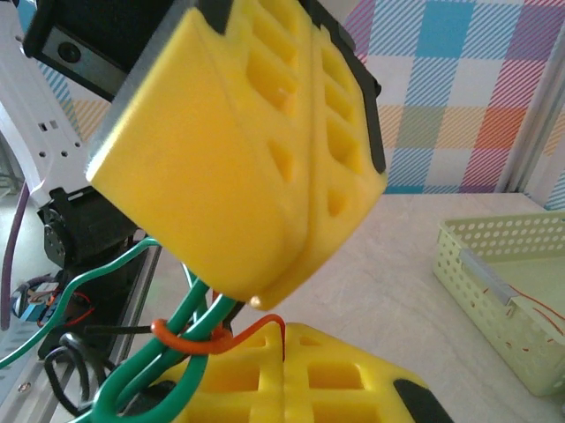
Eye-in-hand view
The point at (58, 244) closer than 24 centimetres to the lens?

No.

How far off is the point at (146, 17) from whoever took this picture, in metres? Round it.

0.09 metres.

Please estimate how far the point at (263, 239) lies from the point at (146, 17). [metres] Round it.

0.08 metres.

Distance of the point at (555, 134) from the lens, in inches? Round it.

27 inches.

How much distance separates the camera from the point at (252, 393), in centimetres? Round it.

6 centimetres.

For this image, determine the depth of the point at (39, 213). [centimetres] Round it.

35 centimetres.

